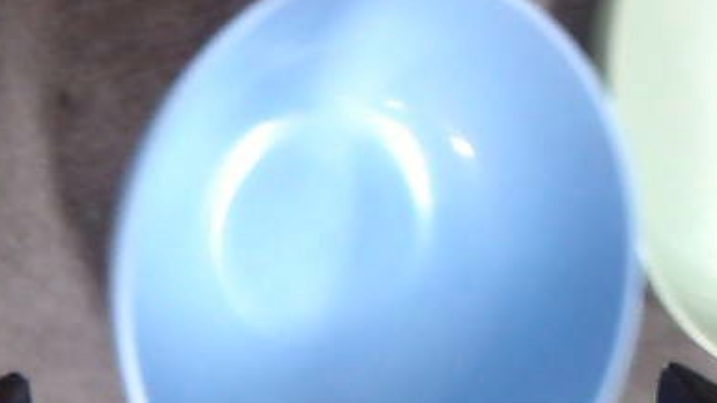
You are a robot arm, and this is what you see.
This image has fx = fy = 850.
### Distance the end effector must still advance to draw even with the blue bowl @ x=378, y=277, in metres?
I'd say 0.107 metres.

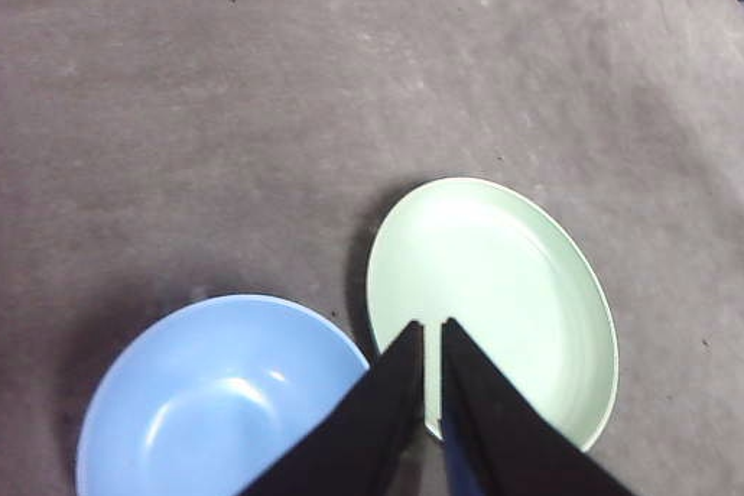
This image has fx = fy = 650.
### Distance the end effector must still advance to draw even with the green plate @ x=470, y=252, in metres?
I'd say 0.318 metres.

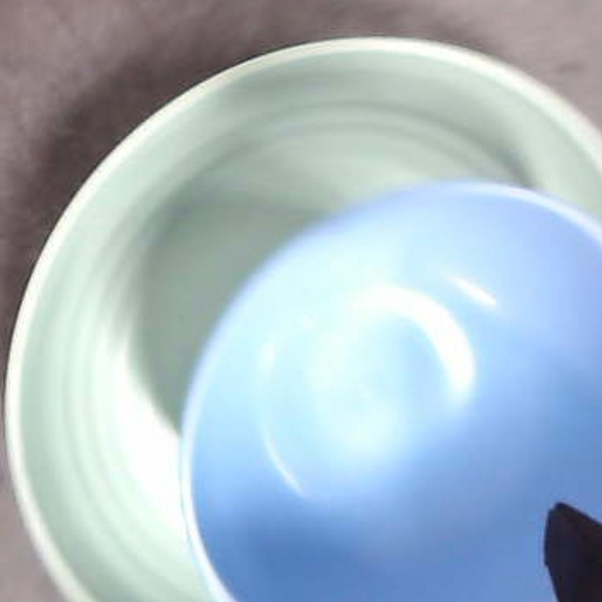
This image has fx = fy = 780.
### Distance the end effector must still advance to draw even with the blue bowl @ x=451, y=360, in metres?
I'd say 0.130 metres.

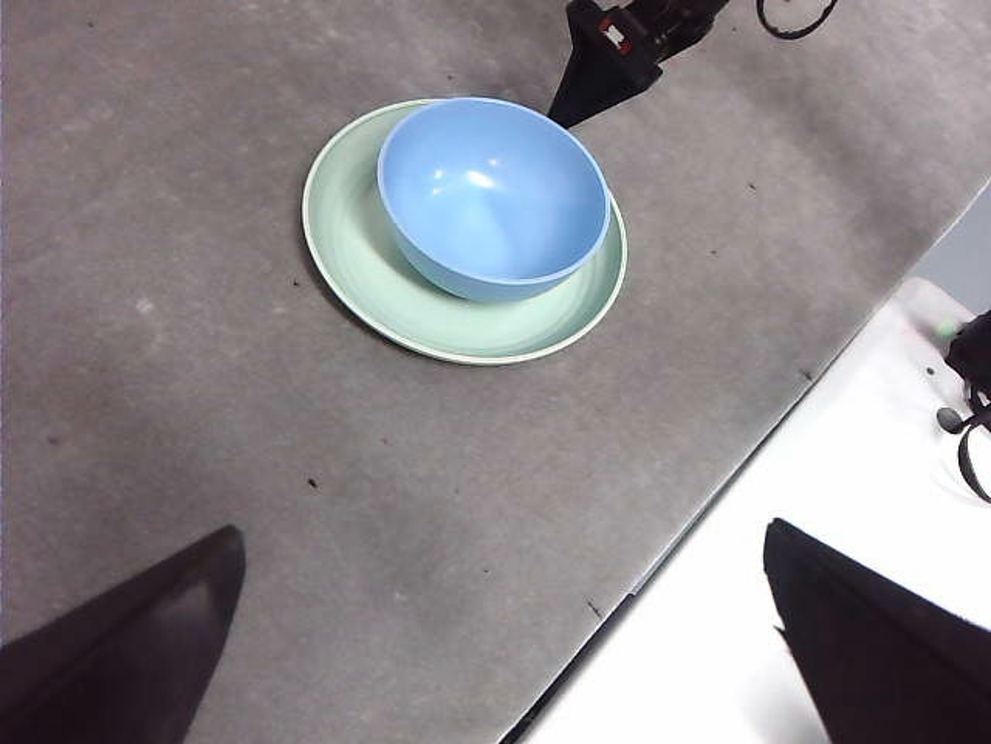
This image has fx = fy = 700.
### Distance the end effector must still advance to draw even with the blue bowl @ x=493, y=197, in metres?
I'd say 0.373 metres.

